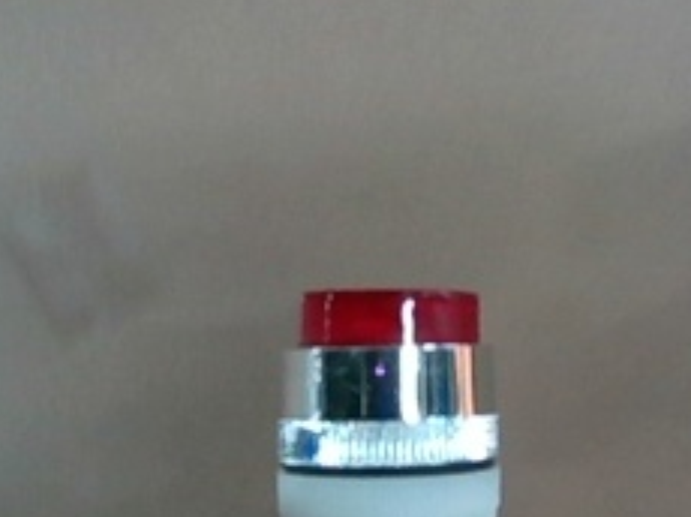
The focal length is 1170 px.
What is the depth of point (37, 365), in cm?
23.3
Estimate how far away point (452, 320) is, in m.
0.15
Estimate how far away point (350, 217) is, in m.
0.23
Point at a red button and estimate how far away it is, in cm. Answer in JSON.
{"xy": [334, 317], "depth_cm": 14.7}
